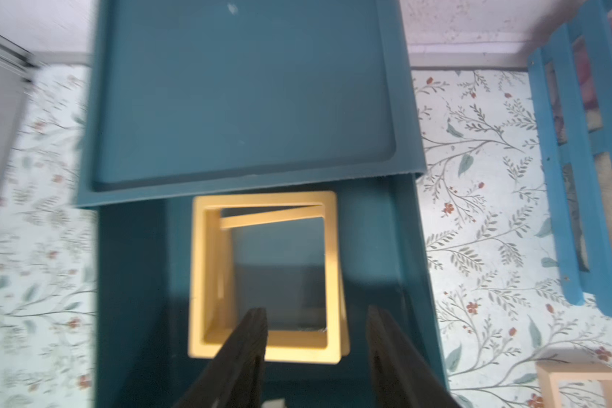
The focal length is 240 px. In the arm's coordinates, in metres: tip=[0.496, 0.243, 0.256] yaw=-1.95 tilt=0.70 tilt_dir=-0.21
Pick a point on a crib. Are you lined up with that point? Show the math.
Crib: pixel (582, 278)
Going straight down, the gripper lands at: (342, 268)
Offset right in the image ~ 0.265 m
Offset up in the image ~ -0.002 m
Image right, in the arm's axes = (cos(yaw), sin(yaw)) = (cos(-1.95), sin(-1.95)) = (-0.370, -0.929)
Image up, in the arm's axes = (-sin(yaw), cos(yaw)) = (0.929, -0.370)
Move = offset right * image right + offset up * image up = 0.265 * (-0.370, -0.929) + (-0.002) * (0.929, -0.370) = (-0.100, -0.245) m
Target = tip + move = (0.496, 0.243) + (-0.100, -0.245) = (0.396, -0.002) m
Length of the move = sqrt((-0.100)**2 + (-0.245)**2) = 0.265 m
Lined up (within 0.02 m)? 0.265 >= 0.02, so no
